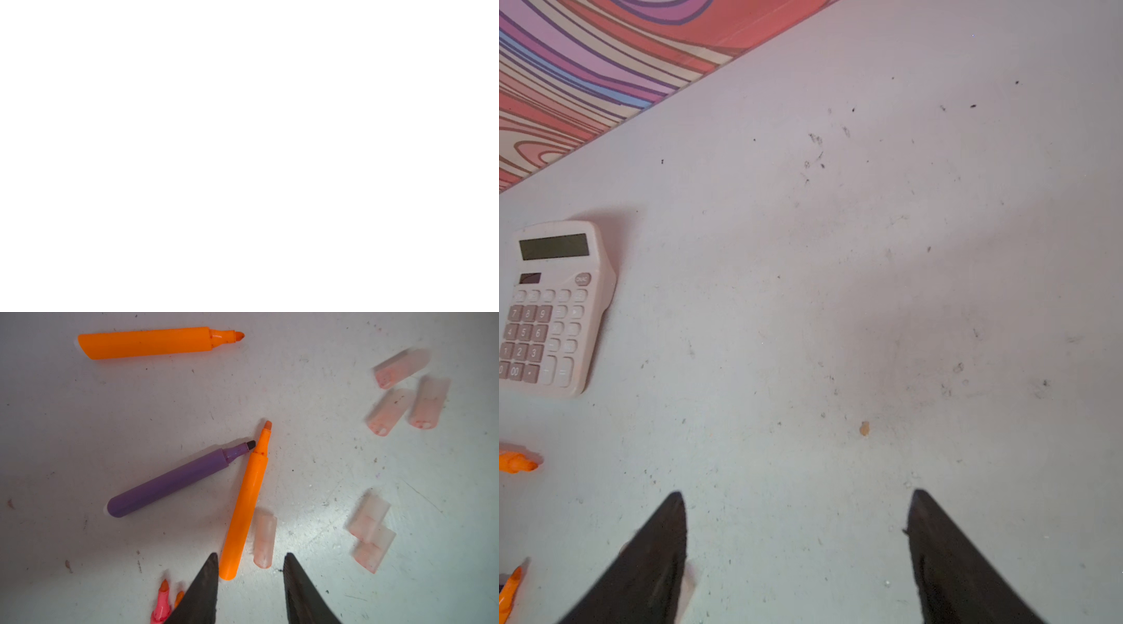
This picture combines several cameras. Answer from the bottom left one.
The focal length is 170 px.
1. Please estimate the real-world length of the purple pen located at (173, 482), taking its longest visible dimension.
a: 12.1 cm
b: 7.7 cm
a
